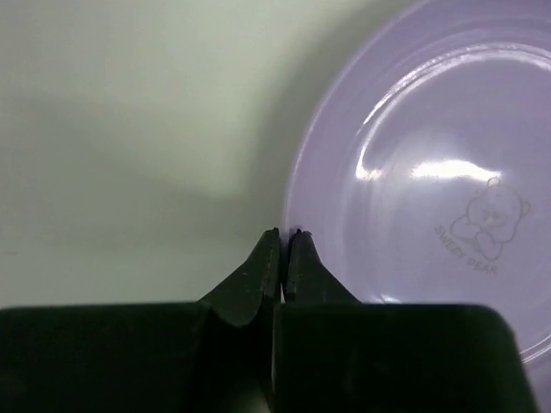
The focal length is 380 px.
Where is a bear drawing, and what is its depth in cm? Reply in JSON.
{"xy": [488, 225], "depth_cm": 16.5}
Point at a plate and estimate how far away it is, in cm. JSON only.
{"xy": [451, 175], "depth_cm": 15.8}
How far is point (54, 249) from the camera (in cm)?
14.3
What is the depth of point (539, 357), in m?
0.185
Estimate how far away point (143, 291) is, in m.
0.152
